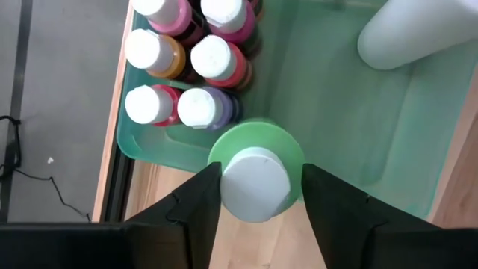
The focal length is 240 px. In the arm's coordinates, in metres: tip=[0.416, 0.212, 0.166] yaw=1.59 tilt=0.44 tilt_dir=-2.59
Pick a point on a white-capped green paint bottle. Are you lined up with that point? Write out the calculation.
White-capped green paint bottle: pixel (256, 156)
Where the gripper would land: (263, 178)
Gap right in the image ≈ 0.000 m
Gap up in the image ≈ 0.010 m
Image right, in the arm's axes = (cos(yaw), sin(yaw)) = (cos(1.59), sin(1.59)) = (-0.019, 1.000)
Image up, in the arm's axes = (-sin(yaw), cos(yaw)) = (-1.000, -0.019)
Move = gap right * image right + gap up * image up = 0.000 * (-0.019, 1.000) + 0.010 * (-1.000, -0.019) = (-0.010, 0.000) m
Goal = tip + move = (0.416, 0.212) + (-0.010, 0.000) = (0.406, 0.212) m
Distance to move = sqrt((-0.010)^2 + 0.000^2) = 0.010 m
Lined up (within 0.02 m)? 0.010 < 0.02, so yes
